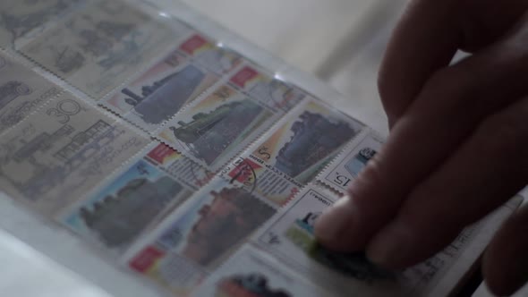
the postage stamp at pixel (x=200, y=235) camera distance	0.358 m.
